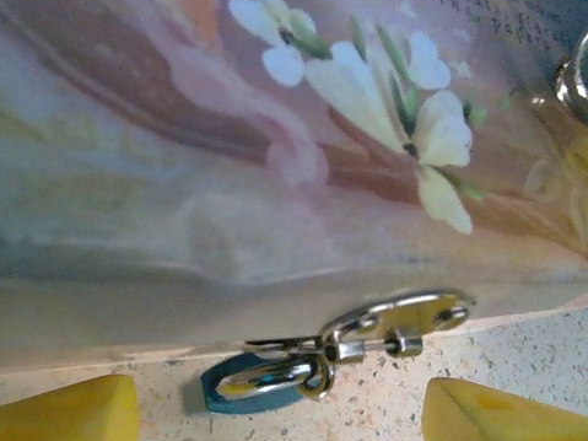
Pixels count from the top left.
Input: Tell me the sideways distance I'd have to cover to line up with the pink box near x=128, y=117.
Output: 12 millimeters left.
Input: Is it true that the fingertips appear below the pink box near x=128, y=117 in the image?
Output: Yes.
